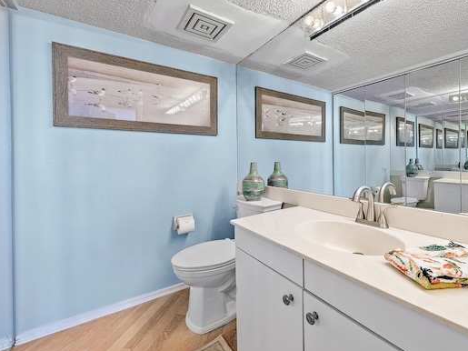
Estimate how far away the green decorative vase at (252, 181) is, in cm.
180.3
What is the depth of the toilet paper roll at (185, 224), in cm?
183.7
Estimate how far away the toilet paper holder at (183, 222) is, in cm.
186.8
